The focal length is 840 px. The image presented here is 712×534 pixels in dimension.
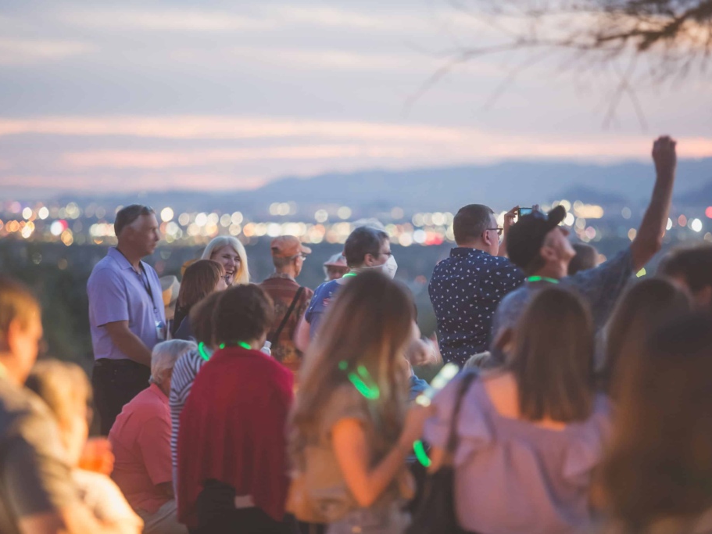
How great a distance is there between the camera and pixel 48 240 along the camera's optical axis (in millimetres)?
33073

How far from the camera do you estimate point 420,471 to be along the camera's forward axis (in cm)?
445

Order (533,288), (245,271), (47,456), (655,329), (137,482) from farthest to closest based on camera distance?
(245,271) → (137,482) → (533,288) → (47,456) → (655,329)

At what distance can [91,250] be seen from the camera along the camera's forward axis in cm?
4938

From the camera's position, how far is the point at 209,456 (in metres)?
3.78

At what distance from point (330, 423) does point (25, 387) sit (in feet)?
3.47

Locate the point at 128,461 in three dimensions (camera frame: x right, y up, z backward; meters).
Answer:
(-1.34, -1.14, -4.97)

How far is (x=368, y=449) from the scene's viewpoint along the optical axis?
2.96 m

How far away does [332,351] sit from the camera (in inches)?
120

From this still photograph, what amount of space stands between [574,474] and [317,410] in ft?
2.96

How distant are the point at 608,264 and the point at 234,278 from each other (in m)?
3.67

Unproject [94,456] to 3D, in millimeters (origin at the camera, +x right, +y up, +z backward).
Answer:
(-928, -673, -2994)

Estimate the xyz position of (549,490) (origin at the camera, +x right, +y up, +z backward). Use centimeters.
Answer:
(65, -75, -283)

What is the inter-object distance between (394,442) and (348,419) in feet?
0.78

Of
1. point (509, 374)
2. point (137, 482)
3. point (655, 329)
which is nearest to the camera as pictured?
point (655, 329)

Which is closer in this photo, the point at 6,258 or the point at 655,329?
the point at 655,329

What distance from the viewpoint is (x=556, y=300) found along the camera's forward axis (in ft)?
9.09

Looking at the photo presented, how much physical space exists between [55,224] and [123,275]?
1219 cm

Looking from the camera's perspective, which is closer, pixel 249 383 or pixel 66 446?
pixel 66 446

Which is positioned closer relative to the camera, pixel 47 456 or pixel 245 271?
pixel 47 456

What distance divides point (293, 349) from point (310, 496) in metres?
3.05

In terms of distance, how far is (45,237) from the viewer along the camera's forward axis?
3323 cm

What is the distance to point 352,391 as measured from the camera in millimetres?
2969
